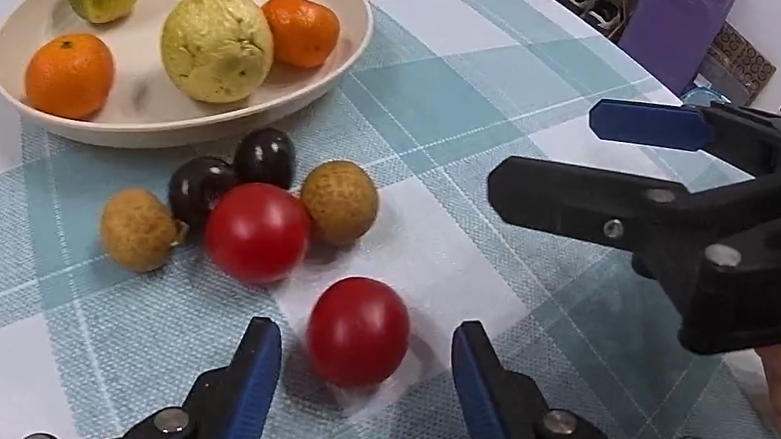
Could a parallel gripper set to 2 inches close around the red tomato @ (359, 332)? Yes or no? Yes
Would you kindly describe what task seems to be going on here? The gripper seems to be reaching to pick up a round red tomato.
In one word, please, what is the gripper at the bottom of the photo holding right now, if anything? Nothing
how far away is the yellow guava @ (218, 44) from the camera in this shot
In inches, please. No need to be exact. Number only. 7
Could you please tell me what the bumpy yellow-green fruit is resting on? A pale plate
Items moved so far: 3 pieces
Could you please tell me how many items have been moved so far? 3 pieces
